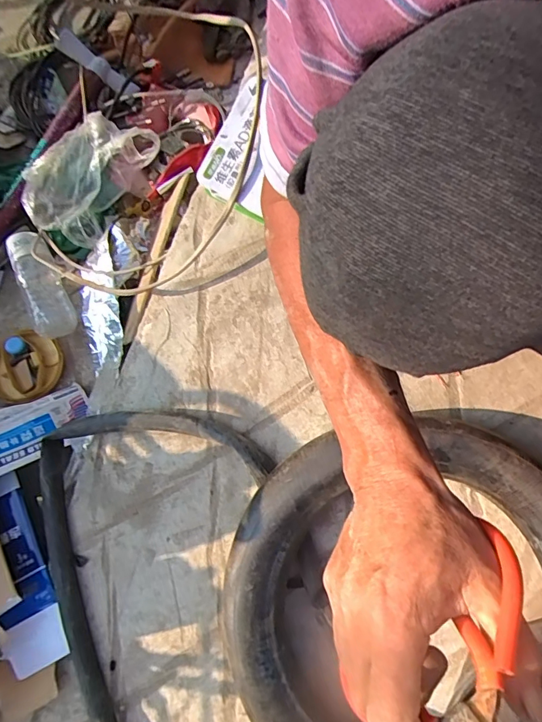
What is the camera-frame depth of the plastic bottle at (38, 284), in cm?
78.0
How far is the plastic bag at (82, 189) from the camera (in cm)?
81.0
